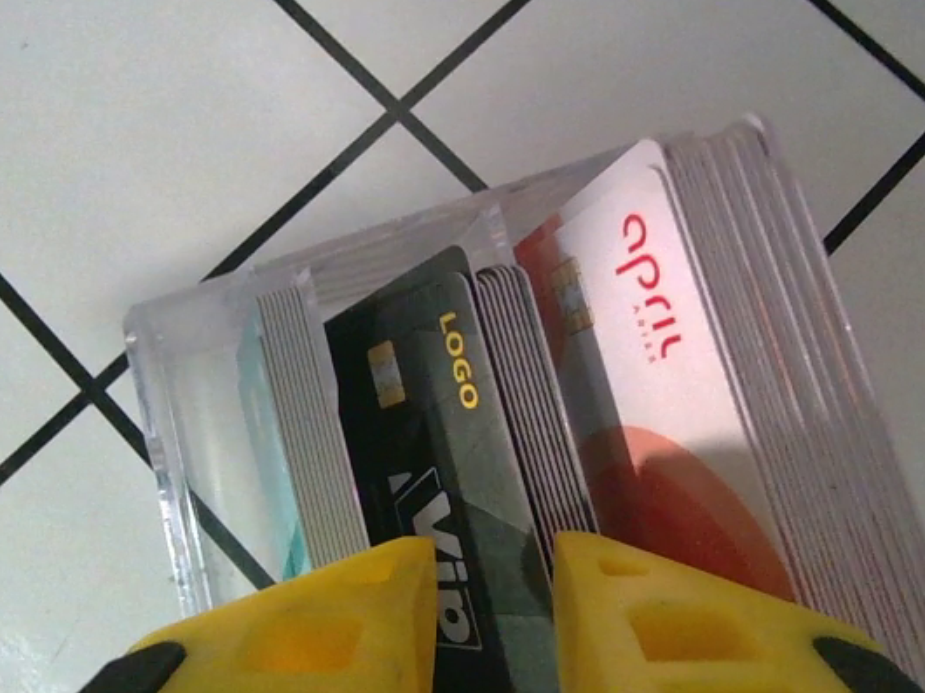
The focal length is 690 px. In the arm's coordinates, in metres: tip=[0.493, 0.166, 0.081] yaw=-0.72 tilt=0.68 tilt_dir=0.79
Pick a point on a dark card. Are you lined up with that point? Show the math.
Dark card: pixel (428, 397)
Going straight down, the gripper lands at: (490, 563)
Gap right in the image ≈ -0.009 m
Gap up in the image ≈ 0.024 m
Image right, in the arm's axes = (cos(yaw), sin(yaw)) = (cos(-0.72), sin(-0.72)) = (0.752, -0.659)
Image up, in the arm's axes = (-sin(yaw), cos(yaw)) = (0.659, 0.752)
Move = gap right · image right + gap up · image up = -0.009 · (0.752, -0.659) + 0.024 · (0.659, 0.752) = (0.009, 0.024) m
Goal = tip + move = (0.493, 0.166) + (0.009, 0.024) = (0.502, 0.190) m
Distance to move = √(0.009² + 0.024²) = 0.026 m
Lined up (within 0.02 m)? 0.026 ≥ 0.02, so no
